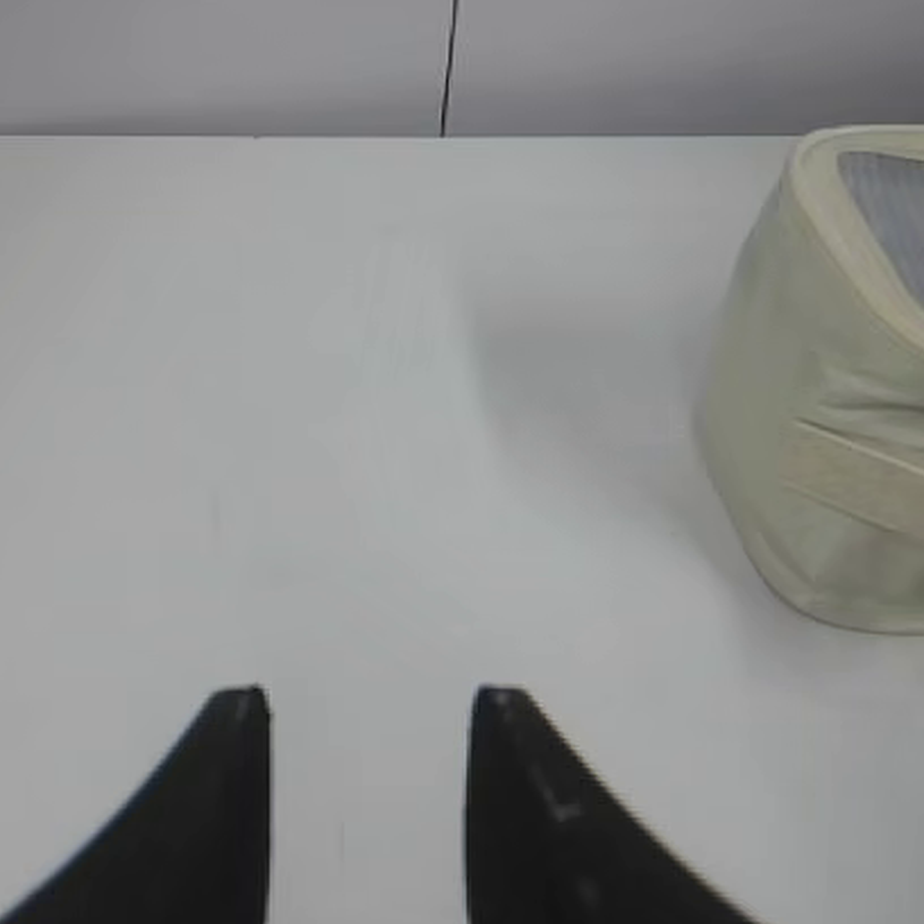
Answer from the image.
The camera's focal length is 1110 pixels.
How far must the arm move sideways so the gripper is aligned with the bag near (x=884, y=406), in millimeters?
right 162 mm
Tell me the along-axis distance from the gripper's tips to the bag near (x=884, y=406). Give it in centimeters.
23 cm
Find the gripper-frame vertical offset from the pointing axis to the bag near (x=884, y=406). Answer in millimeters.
down 32 mm
